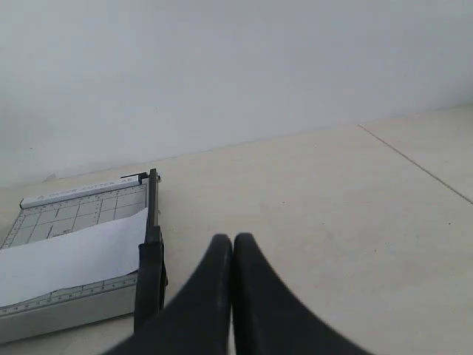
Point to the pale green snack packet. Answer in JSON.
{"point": null}
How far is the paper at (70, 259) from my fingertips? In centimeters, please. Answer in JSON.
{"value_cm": 34.1}
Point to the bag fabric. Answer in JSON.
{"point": null}
